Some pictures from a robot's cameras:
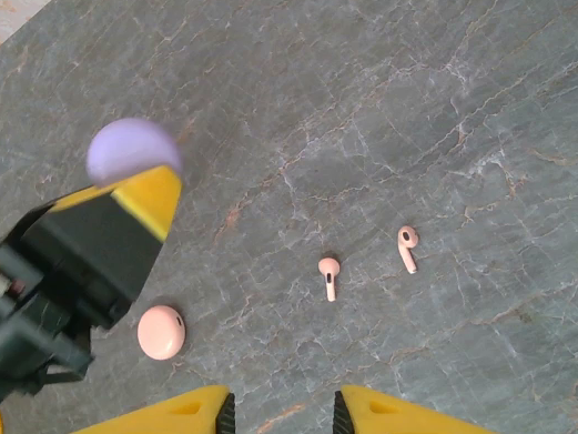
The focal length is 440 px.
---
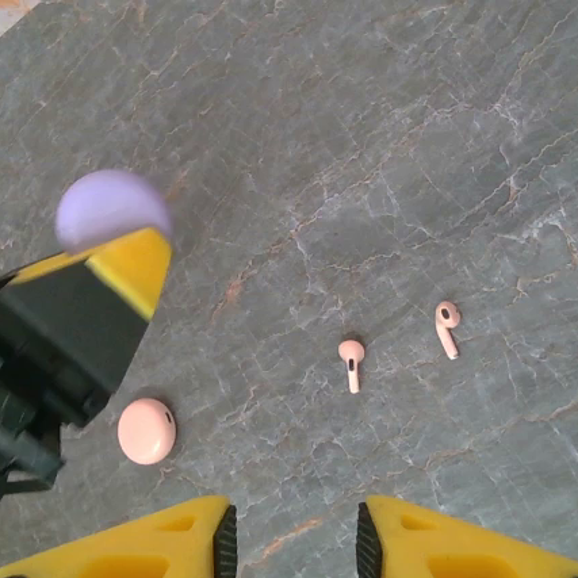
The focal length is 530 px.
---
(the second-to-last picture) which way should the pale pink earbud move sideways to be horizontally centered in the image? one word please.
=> left
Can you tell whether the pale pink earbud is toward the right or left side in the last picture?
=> right
